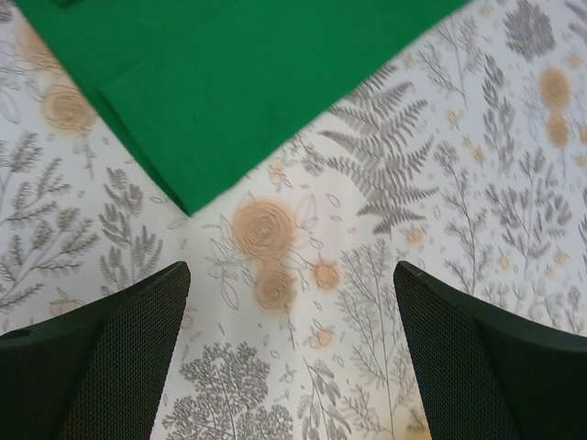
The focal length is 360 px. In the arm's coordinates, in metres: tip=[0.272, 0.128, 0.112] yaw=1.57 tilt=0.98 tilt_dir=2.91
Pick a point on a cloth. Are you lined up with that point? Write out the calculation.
Cloth: at (271, 63)
Going straight down, the gripper lands at: (244, 262)
Gap right in the picture ≈ 0.016 m
Gap up in the picture ≈ 0.138 m
Picture right, in the arm's axes = (cos(yaw), sin(yaw)) = (cos(1.57), sin(1.57)) = (0.001, 1.000)
Picture up, in the arm's axes = (-sin(yaw), cos(yaw)) = (-1.000, 0.001)
Move = gap right × picture right + gap up × picture up = 0.016 × (0.001, 1.000) + 0.138 × (-1.000, 0.001) = (-0.138, 0.016) m
Goal = tip + move = (0.272, 0.128) + (-0.138, 0.016) = (0.134, 0.144) m
Length of the move = √((-0.138)² + 0.016²) = 0.139 m
Lined up (within 0.02 m)? 0.139 ≥ 0.02, so no
